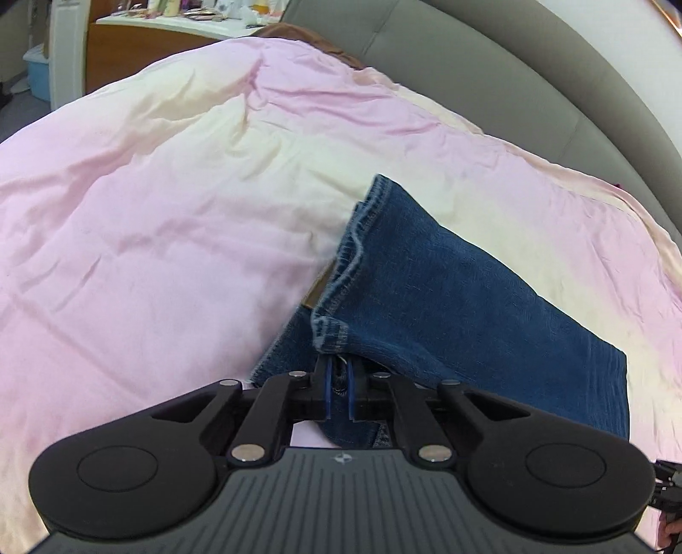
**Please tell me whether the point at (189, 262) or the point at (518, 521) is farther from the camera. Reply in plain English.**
Checking the point at (189, 262) against the point at (518, 521), the farther from the camera turns out to be the point at (189, 262).

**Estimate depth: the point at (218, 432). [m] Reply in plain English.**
The camera is separated from the point at (218, 432) by 0.070 m.

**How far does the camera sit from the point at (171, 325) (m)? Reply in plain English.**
The point at (171, 325) has a depth from the camera of 0.178 m.

